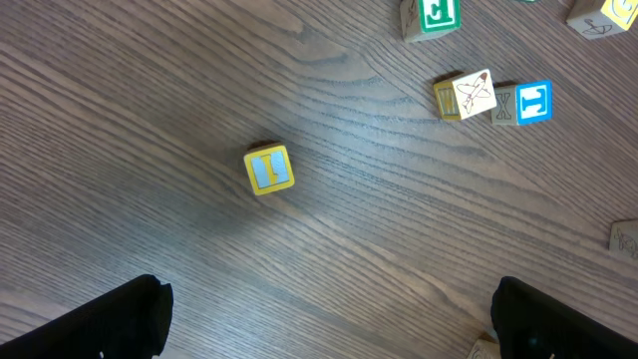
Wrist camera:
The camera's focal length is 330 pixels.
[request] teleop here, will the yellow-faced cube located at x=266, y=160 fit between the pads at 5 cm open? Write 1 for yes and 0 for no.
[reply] 1
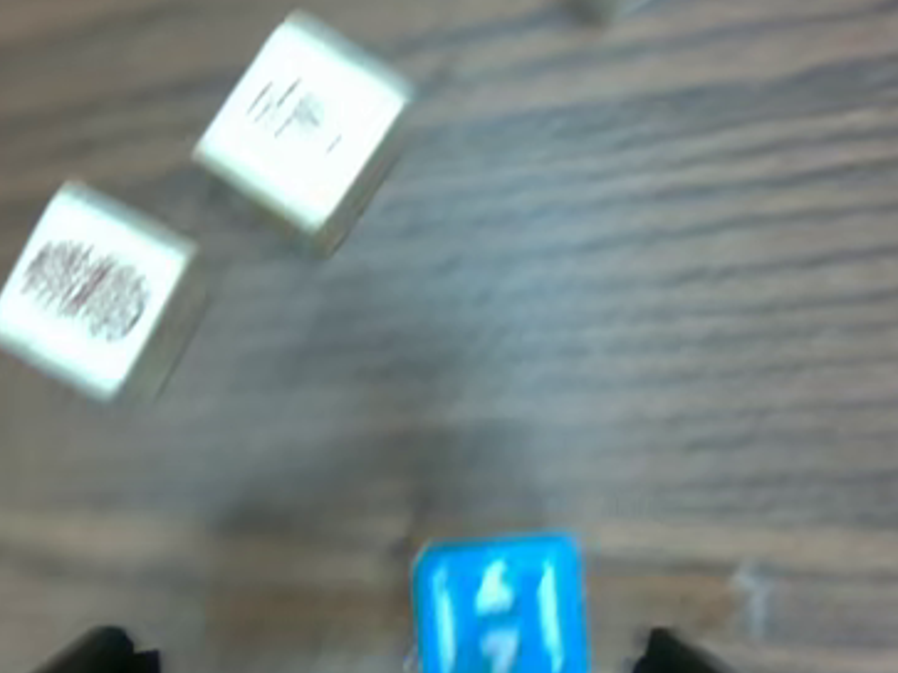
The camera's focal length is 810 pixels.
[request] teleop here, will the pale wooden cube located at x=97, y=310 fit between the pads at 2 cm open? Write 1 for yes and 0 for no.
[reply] 0
